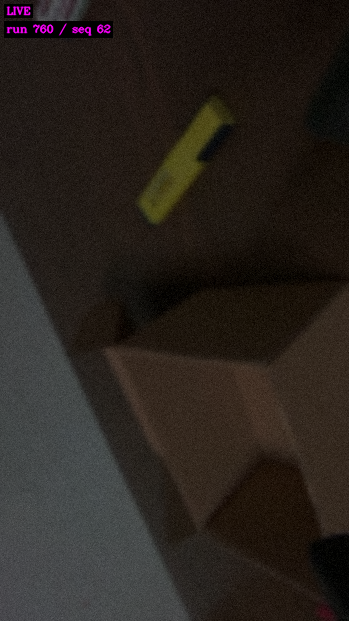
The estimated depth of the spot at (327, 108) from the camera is 8.4 cm.
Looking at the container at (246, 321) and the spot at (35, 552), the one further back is the spot at (35, 552).
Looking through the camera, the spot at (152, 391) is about 31.6 cm away.
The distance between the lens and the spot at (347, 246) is 24.9 cm.
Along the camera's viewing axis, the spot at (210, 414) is 35.8 cm out.
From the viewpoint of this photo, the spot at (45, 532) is 63.6 cm away.
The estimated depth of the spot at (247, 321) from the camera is 25.5 cm.
